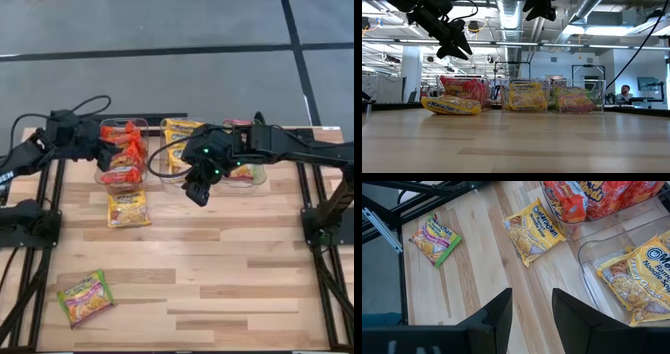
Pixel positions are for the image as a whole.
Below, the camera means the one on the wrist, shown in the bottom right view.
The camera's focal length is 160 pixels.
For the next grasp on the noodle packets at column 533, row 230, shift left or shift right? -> right
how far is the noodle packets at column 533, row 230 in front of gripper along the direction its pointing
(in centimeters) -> 28.6 centimeters
